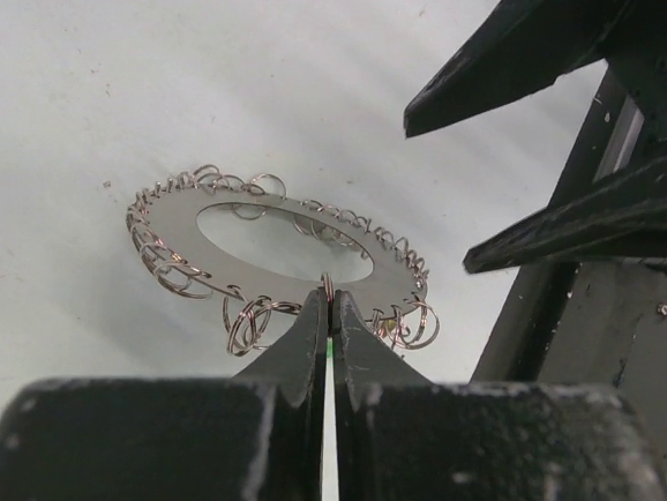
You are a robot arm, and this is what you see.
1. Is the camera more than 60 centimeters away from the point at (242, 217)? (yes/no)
No.
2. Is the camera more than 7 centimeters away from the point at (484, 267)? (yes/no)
Yes.
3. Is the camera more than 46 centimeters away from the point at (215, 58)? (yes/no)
No.
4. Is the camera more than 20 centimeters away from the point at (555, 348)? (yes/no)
Yes.
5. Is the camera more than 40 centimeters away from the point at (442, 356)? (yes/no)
No.
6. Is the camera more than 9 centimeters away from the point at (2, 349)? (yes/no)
Yes.
